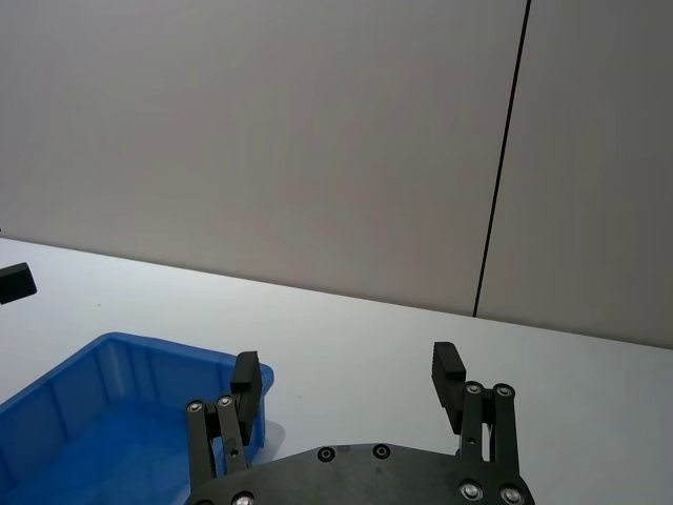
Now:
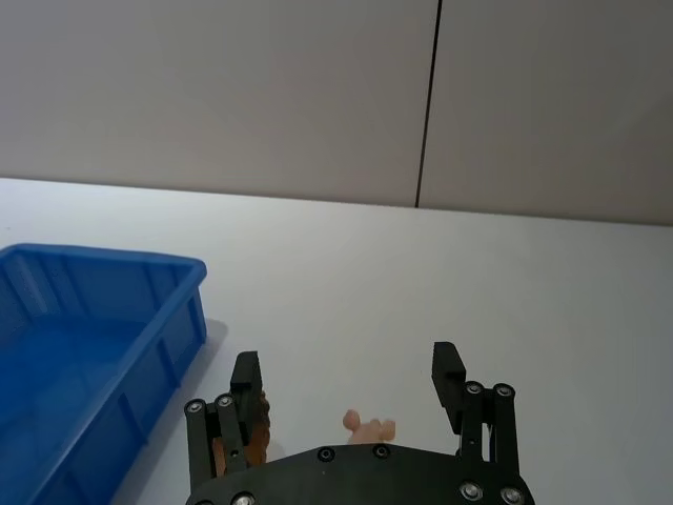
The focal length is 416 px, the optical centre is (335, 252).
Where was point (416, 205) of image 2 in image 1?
[474, 314]
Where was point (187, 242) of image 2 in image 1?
[252, 334]
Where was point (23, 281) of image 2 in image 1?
[110, 366]
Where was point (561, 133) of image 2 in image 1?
[626, 258]
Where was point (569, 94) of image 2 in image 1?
[634, 223]
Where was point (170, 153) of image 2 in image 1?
[245, 245]
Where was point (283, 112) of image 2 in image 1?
[351, 218]
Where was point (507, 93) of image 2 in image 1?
[570, 218]
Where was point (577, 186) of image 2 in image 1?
[646, 312]
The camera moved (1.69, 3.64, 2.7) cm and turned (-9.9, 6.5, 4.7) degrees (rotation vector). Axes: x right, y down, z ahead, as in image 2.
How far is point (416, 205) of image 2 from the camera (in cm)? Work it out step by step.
Same point in image 1: (474, 314)
Lens distortion: small
Corrected for the turn = (474, 314) rotated by (9.9, -6.5, -4.7) degrees = (424, 232)
Parallax in y = 232 - 205 = 27 px
Pixels from centre = 232 - 252 = -20 px
Depth = (focal length * move down - pixels from centre * move ahead) / parallax = (416 * 3.64 - (-20) * 2.7) / 27 = (1514.24 - (-54)) / 27 = 1568.24 / 27 = 58.1 cm
